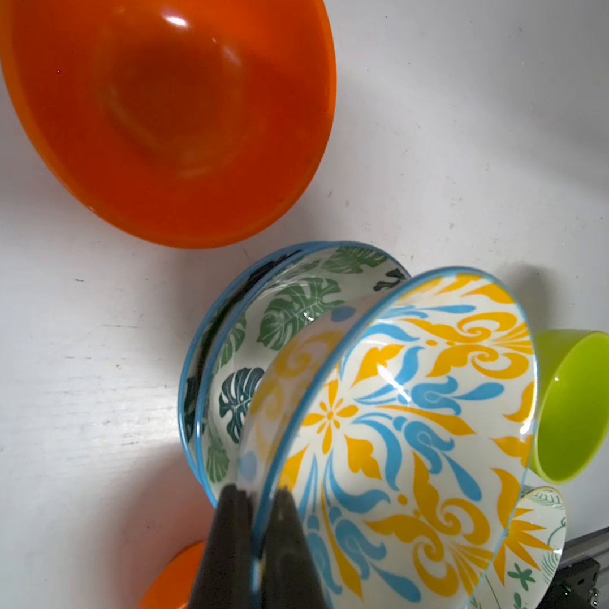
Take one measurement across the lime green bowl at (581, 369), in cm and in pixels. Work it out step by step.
Real size ≈ 11.6 cm
Opposite edges: (575, 477), (578, 329)
Size in the image = sqrt((578 - 575)^2 + (477 - 329)^2) = 148 px
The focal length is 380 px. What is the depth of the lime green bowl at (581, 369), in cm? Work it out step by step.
Distance = focal length * real size / size in the image = 380 * 11.6 / 148 = 29.8 cm
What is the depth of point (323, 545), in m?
0.146
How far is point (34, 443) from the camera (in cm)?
17.6
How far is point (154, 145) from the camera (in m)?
0.165
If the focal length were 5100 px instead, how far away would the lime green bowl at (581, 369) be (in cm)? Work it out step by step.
Distance = focal length * real size / size in the image = 5100 * 11.6 / 148 = 399.7 cm
